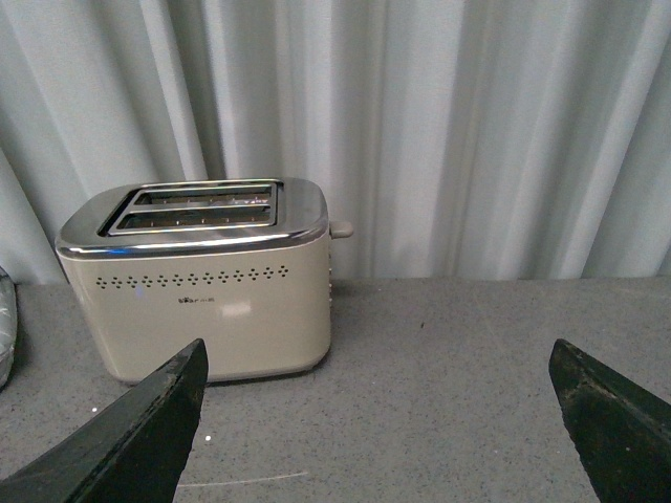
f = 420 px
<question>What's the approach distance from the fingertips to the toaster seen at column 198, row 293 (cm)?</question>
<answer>23.3 cm</answer>
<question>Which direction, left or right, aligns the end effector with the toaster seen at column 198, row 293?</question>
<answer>Left</answer>
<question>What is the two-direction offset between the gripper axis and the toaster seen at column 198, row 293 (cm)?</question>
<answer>Left by 13.3 cm, down by 14.9 cm</answer>
